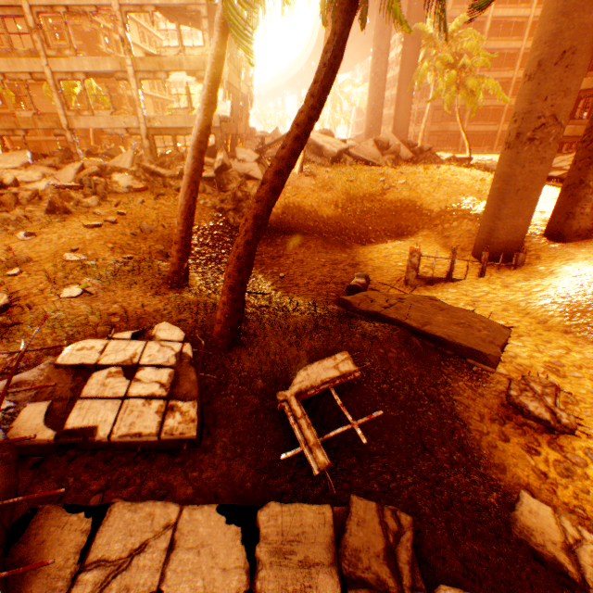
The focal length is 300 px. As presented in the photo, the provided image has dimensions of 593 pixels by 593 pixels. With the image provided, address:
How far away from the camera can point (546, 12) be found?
9078 mm

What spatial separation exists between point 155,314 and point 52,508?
3.39m

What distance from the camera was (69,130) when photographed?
19516 mm

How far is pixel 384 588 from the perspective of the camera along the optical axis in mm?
2766

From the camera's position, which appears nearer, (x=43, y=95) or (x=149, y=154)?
(x=149, y=154)

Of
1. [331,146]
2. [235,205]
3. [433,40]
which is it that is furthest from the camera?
[433,40]

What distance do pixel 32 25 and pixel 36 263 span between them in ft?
64.2

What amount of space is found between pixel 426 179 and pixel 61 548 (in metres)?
20.7

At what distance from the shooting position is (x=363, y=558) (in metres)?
2.93

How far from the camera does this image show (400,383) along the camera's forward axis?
5418 millimetres

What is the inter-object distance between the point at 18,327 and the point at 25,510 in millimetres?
3442

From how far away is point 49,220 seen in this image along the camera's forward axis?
9.11 meters

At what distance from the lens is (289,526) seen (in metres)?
3.19

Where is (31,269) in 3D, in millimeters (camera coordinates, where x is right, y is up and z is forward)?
(-6386, 658, 7133)

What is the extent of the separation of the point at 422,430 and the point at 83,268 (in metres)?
8.04

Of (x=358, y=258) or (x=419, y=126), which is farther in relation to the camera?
(x=419, y=126)

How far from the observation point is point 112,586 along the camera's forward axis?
8.92 ft

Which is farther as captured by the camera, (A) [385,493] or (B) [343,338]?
(B) [343,338]

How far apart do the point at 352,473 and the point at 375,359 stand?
2.23 metres

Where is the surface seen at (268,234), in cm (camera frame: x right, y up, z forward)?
(-138, 301, 1449)

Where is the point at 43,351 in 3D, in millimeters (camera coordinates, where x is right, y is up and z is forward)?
(-4187, -911, 4898)

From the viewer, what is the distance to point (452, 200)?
1639 centimetres

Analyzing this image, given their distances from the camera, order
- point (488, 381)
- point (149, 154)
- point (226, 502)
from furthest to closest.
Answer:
point (149, 154) > point (488, 381) > point (226, 502)
